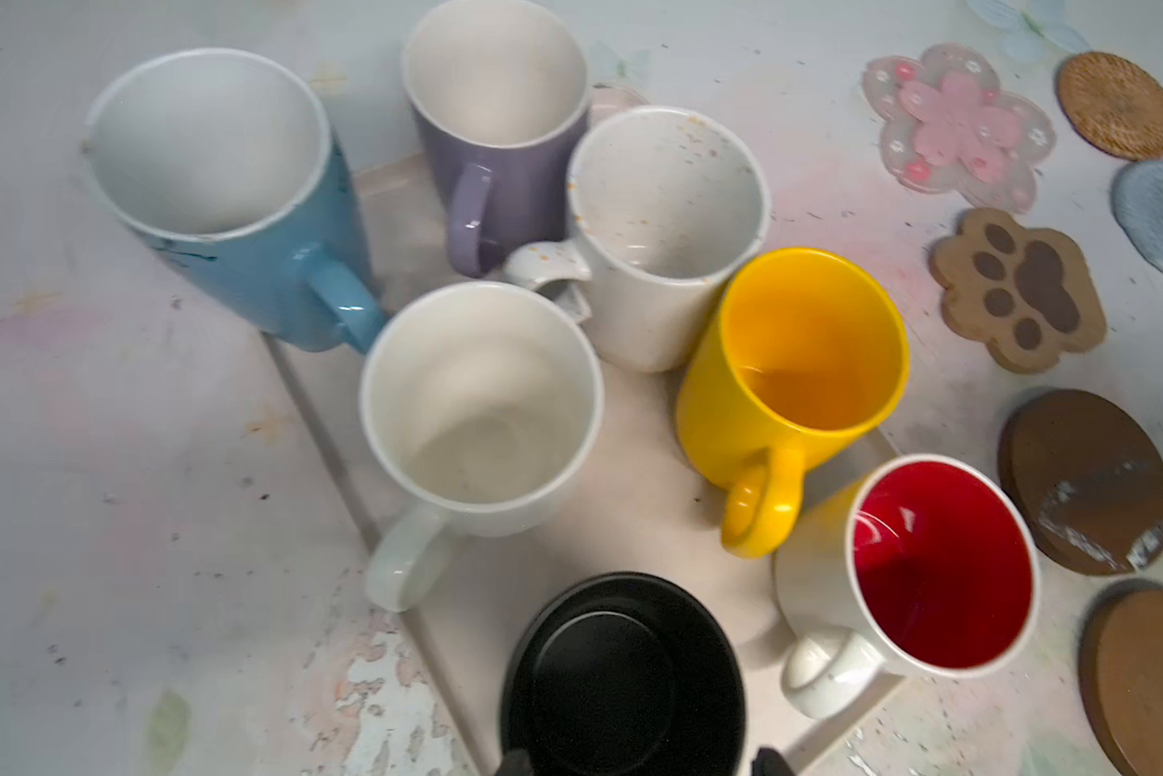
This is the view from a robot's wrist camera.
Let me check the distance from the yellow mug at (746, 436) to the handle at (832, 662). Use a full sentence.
From the yellow mug at (746, 436) to the handle at (832, 662) it is 9.2 centimetres.
